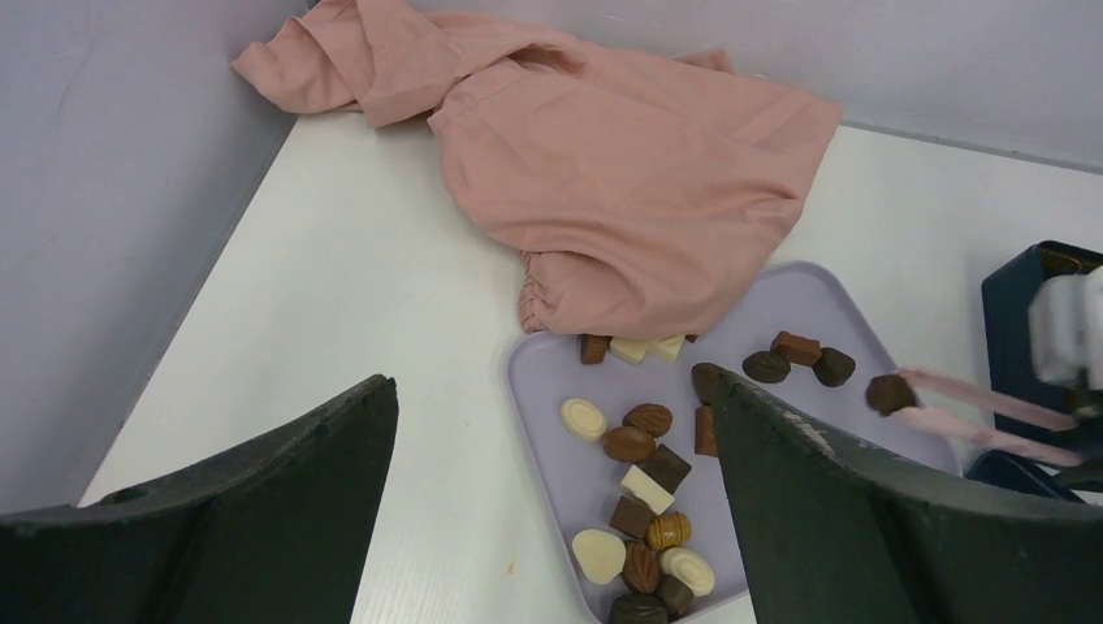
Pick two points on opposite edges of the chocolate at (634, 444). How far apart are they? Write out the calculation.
True span ≈ 3.7 cm
Edge pixels: (602, 444), (656, 444)
Apparent span = 656 - 602 = 54 px
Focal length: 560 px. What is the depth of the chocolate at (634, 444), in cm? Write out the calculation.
Distance = focal length · true span / apparent span = 560 · 3.7 / 54 = 38.4 cm
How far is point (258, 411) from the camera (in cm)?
40.1
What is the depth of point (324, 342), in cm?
43.0
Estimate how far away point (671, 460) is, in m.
0.390
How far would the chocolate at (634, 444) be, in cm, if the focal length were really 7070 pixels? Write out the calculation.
Distance = focal length · true span / apparent span = 7070 · 3.7 / 54 = 484.4 cm
